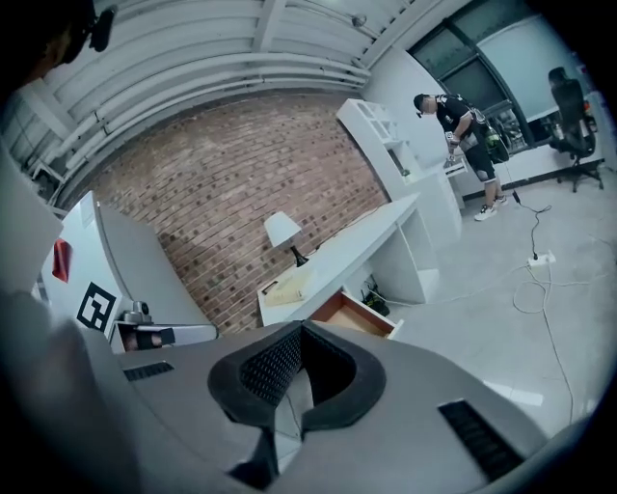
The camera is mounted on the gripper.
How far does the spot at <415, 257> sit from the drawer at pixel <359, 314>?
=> Approximately 0.891 m.
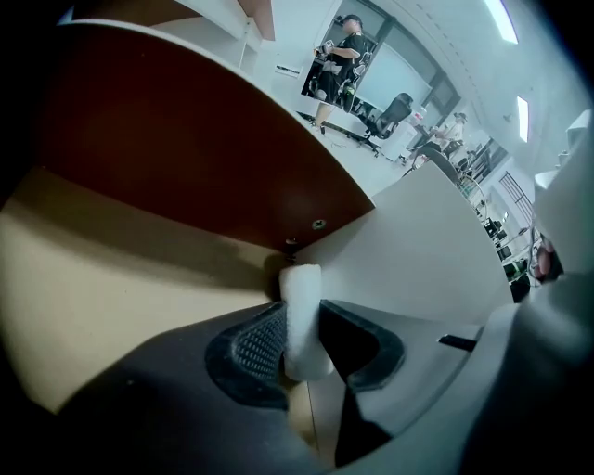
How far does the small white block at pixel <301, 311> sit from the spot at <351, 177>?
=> Approximately 0.101 m.
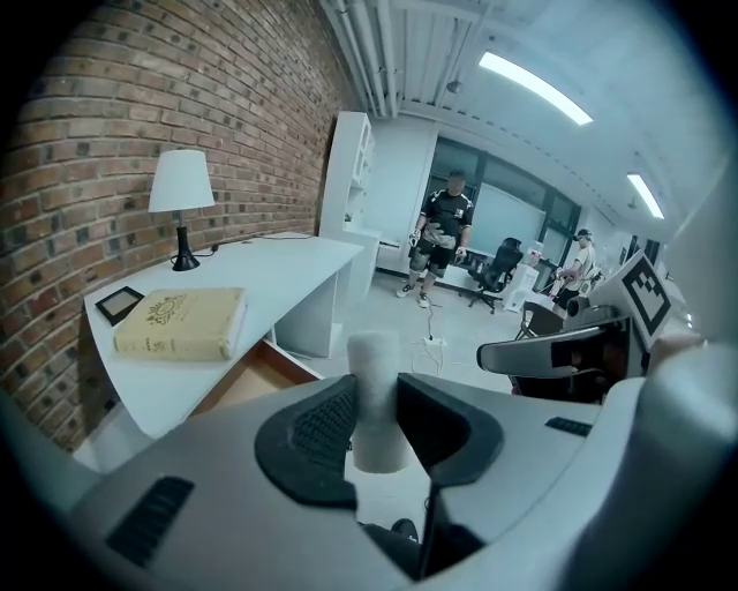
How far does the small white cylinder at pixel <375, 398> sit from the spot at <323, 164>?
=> Approximately 1.920 m.
